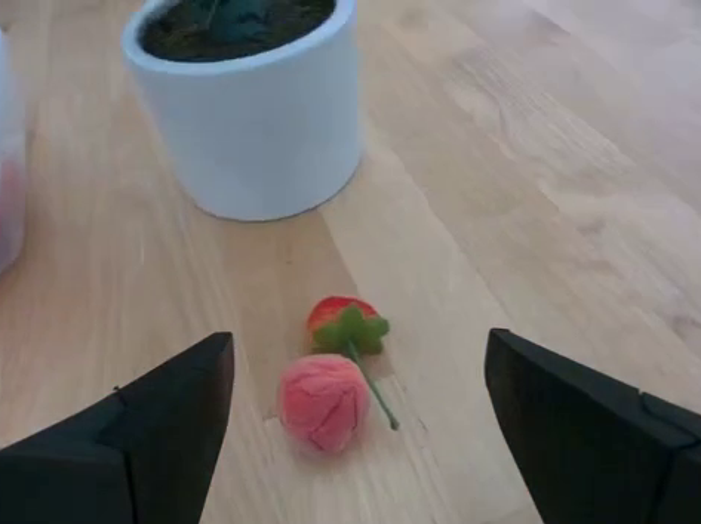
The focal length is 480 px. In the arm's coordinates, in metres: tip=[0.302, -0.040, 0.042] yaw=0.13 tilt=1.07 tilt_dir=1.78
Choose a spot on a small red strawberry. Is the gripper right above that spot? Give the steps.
Small red strawberry: pixel (347, 327)
Where the gripper would land: (368, 428)
Gap right in the picture ≈ -0.004 m
Gap up in the picture ≈ 0.032 m
Picture right, in the arm's axes = (cos(yaw), sin(yaw)) = (cos(0.13), sin(0.13)) = (0.992, 0.130)
Picture up, in the arm's axes = (-sin(yaw), cos(yaw)) = (-0.130, 0.992)
Move = gap right * picture right + gap up * picture up = -0.004 * (0.992, 0.130) + 0.032 * (-0.130, 0.992) = (-0.008, 0.031) m
Goal = tip + move = (0.302, -0.040) + (-0.008, 0.031) = (0.294, -0.009) m
Length of the move = sqrt((-0.008)^2 + 0.031^2) = 0.032 m
Lined up (within 0.02 m)? 0.032 >= 0.02, so no
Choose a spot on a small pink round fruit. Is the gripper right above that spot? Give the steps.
Small pink round fruit: pixel (325, 391)
Where the gripper would land: (368, 428)
Gap right in the picture ≈ -0.011 m
Gap up in the picture ≈ 0.007 m
Picture right, in the arm's axes = (cos(yaw), sin(yaw)) = (cos(0.13), sin(0.13)) = (0.992, 0.130)
Picture up, in the arm's axes = (-sin(yaw), cos(yaw)) = (-0.130, 0.992)
Move = gap right * picture right + gap up * picture up = -0.011 * (0.992, 0.130) + 0.007 * (-0.130, 0.992) = (-0.012, 0.006) m
Goal = tip + move = (0.302, -0.040) + (-0.012, 0.006) = (0.290, -0.034) m
Length of the move = sqrt((-0.012)^2 + 0.006^2) = 0.013 m
Lined up (within 0.02 m)? 0.013 < 0.02, so yes
